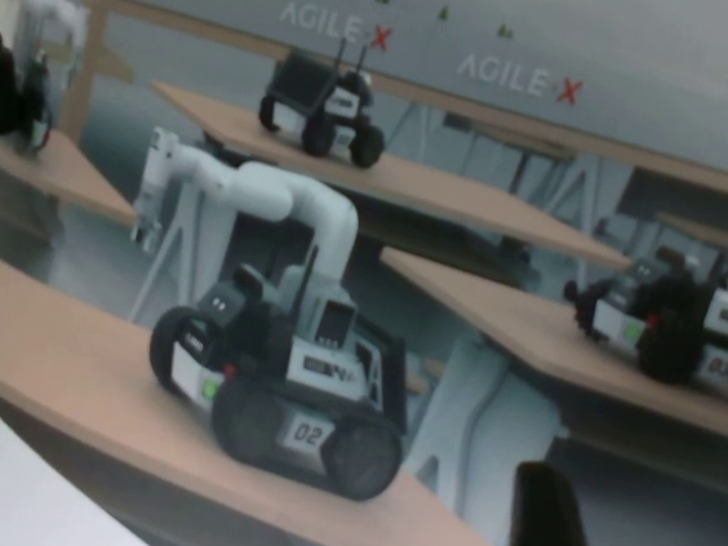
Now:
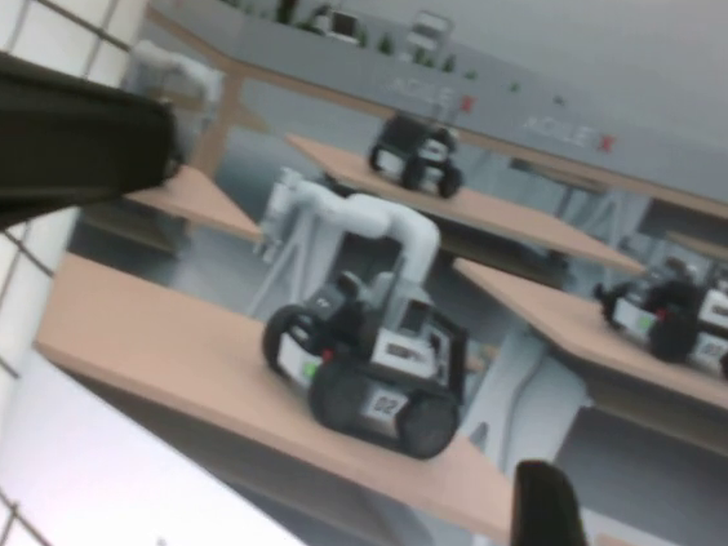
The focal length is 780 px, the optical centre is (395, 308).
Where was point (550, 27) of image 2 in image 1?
out of view
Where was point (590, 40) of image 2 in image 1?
out of view
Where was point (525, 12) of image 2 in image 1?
out of view
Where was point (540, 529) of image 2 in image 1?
on the gripper
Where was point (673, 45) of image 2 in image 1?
out of view
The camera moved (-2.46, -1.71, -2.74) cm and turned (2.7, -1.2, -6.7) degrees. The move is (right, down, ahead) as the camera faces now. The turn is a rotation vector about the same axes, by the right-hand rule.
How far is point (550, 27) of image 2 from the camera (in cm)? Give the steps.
Match in image 1: out of view, so can't triangulate
Estimated depth ≈ 18.2 cm
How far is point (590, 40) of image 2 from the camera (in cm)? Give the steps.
Match in image 1: out of view, so can't triangulate
Estimated depth ≈ 17.7 cm
